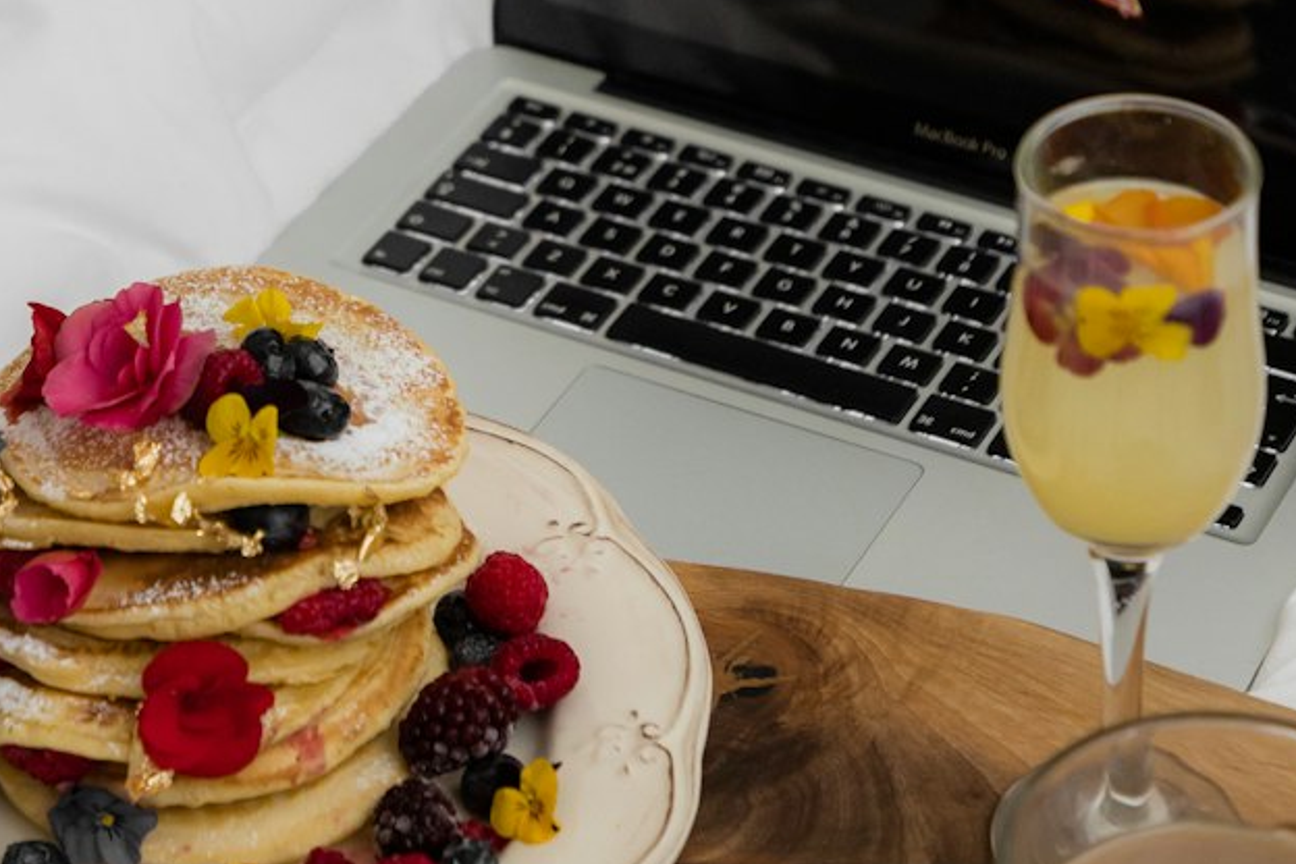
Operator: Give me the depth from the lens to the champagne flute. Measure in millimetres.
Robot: 1082
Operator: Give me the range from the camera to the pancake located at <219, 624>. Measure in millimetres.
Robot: 1119
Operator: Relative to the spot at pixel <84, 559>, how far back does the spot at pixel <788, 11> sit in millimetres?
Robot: 348
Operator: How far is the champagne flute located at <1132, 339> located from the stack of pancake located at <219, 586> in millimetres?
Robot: 224
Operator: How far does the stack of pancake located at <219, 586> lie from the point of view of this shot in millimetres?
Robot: 1122
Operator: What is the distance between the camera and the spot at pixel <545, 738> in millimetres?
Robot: 1159
